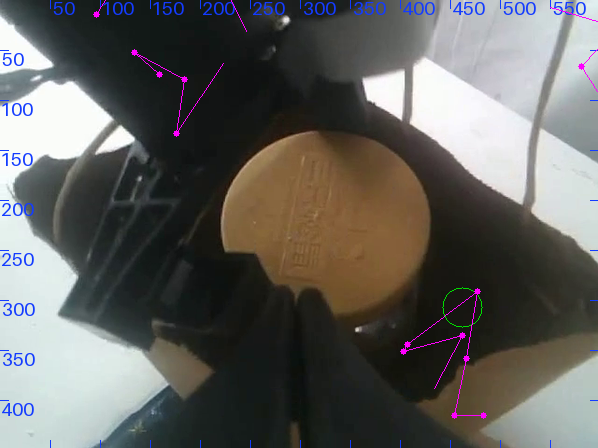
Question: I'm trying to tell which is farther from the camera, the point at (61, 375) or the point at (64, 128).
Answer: the point at (64, 128)

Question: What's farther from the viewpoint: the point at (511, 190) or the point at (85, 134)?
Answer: the point at (85, 134)

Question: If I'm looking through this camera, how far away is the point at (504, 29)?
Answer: 63.9 centimeters

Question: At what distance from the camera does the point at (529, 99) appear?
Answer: 61.4 centimeters

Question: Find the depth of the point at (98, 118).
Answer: 61.9 centimeters

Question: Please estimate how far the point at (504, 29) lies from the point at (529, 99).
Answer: 10.8 centimeters

